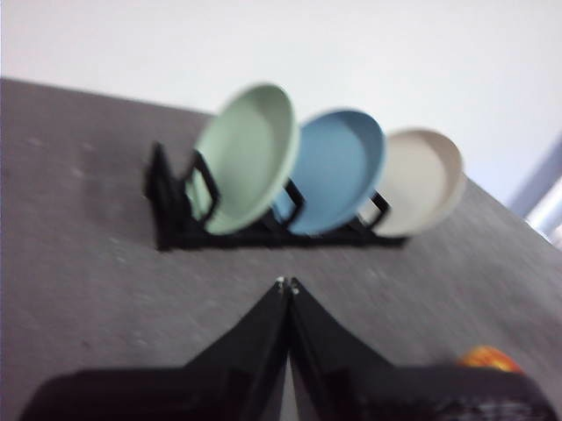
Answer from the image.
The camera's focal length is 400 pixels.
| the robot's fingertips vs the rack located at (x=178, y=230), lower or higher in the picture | lower |
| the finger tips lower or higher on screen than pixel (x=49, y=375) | higher |
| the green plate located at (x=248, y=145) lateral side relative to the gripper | left |
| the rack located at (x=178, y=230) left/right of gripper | left |
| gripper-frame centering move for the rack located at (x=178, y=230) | left 12.7 centimeters, down 11.2 centimeters |
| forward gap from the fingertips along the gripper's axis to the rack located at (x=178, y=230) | 31.3 centimeters |
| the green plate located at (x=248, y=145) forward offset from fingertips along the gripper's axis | 40.3 centimeters |
